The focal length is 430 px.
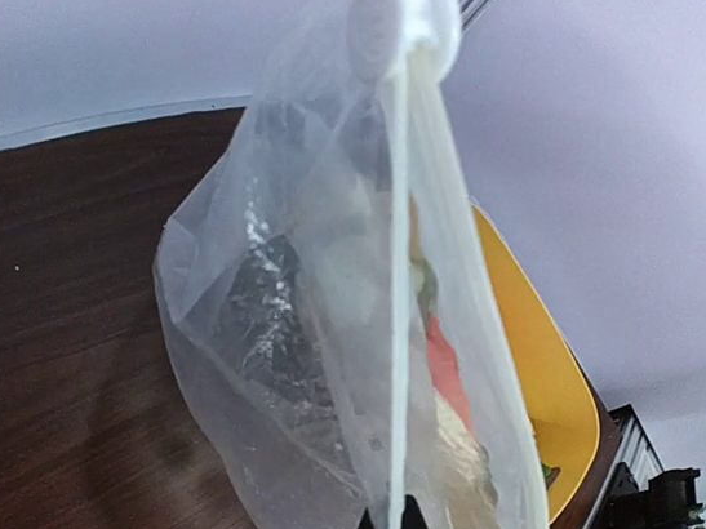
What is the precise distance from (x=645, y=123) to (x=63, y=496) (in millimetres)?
764

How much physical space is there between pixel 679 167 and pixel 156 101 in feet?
2.26

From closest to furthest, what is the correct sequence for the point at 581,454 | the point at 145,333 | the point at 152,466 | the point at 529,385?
the point at 152,466, the point at 145,333, the point at 581,454, the point at 529,385

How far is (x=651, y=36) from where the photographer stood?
1.482 ft

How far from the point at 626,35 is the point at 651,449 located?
2.288 feet

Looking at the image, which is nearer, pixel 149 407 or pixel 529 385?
pixel 149 407

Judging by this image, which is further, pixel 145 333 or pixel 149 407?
pixel 145 333

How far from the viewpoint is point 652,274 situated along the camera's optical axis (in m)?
0.55

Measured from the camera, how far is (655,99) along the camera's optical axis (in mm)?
478

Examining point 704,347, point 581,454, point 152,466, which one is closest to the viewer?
point 152,466

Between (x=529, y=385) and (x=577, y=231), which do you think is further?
(x=577, y=231)

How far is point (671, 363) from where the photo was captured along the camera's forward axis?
551mm

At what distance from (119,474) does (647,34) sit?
2.544 feet

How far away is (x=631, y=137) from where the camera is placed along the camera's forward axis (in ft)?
1.70

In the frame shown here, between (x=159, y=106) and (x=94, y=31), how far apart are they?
0.442 ft

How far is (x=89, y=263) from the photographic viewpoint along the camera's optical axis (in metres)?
0.33

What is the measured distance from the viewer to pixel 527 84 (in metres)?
0.61

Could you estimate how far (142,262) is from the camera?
355 mm

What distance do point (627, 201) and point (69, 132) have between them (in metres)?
0.72

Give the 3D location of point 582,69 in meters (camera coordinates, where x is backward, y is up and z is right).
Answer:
(-0.539, 0.297, 0.333)

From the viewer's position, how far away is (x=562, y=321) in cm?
67.1

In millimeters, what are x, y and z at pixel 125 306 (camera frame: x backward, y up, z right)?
(-328, -32, -189)

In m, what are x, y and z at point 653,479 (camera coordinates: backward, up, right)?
(-0.421, -0.278, 0.389)
